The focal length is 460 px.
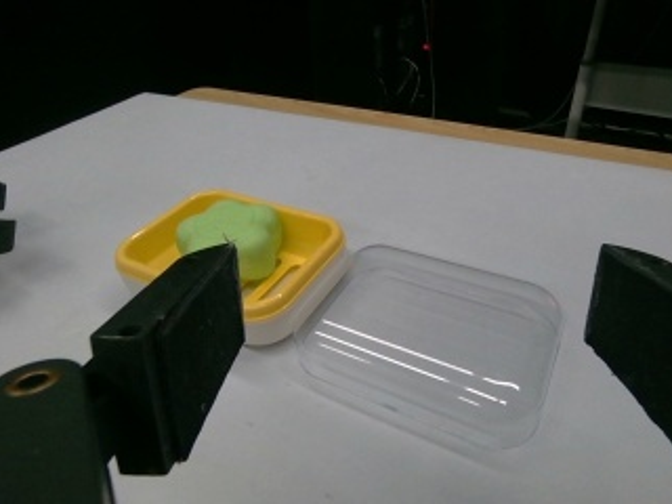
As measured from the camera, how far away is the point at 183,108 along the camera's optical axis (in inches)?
23.52

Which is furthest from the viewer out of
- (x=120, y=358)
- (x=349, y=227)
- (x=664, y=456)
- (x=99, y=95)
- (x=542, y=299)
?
(x=99, y=95)

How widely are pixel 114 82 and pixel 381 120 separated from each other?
0.604 m

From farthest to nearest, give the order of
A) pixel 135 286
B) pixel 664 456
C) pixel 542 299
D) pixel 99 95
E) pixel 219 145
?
pixel 99 95 > pixel 219 145 > pixel 135 286 > pixel 542 299 > pixel 664 456

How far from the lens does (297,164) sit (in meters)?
0.439

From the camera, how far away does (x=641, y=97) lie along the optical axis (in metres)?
1.360

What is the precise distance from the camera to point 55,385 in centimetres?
6.4

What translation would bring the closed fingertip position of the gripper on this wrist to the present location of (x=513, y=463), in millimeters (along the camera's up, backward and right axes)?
(-86, -82, 59)

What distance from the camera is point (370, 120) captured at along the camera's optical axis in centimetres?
54.4

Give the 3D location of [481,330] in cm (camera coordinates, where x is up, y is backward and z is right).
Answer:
(-4.4, -25.2, 8.3)

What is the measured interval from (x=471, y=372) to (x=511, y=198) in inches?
6.86

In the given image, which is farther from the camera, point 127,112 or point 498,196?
point 127,112

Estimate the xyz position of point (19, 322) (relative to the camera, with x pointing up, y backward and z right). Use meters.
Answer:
(-0.045, -0.310, -0.202)

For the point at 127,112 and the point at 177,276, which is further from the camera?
the point at 127,112

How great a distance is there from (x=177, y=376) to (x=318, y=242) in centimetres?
23.2

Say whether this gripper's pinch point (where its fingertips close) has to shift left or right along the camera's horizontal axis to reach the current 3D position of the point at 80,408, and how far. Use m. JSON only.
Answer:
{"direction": "left", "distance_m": 0.050}

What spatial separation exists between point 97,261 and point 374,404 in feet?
0.792

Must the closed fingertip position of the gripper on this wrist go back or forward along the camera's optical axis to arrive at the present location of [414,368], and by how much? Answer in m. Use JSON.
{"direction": "forward", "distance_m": 0.127}

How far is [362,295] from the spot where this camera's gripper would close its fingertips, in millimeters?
175

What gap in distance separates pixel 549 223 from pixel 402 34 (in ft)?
4.984

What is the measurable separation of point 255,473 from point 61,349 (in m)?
0.154

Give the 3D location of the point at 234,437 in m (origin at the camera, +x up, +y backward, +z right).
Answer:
(-0.089, -0.222, -0.048)

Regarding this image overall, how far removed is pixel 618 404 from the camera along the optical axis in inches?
8.12

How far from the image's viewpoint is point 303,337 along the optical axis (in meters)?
0.265

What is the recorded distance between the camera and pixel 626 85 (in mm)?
1361

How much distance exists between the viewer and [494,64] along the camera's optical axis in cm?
157.4

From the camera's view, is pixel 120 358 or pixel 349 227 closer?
pixel 120 358
